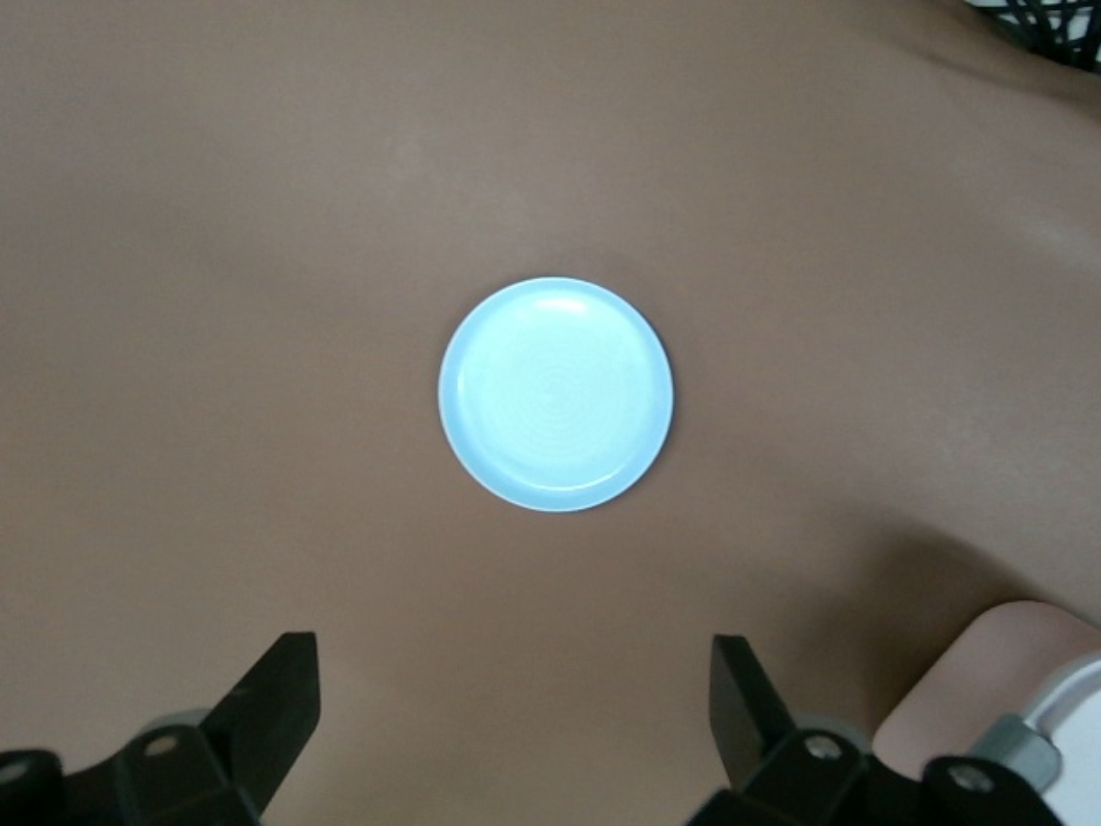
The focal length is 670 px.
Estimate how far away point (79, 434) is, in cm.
61.7
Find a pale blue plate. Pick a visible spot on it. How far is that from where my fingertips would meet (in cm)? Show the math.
Where the fingertips would meet: pixel (514, 672), depth ≈ 16.4 cm
Pale blue plate: pixel (556, 379), depth ≈ 53.6 cm
Forward = object depth - fingertip depth = 53.6 - 16.4 = 37.2 cm
Right of the fingertips ≈ 1.1 cm
Down from the fingertips ≈ -9.5 cm
Distance = sqrt(forward^2 + right^2 + down^2) = sqrt(37.2^2 + 1.1^2 + (-9.5)^2) = 38.4 cm
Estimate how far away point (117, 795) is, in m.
0.097
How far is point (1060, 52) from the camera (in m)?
0.459
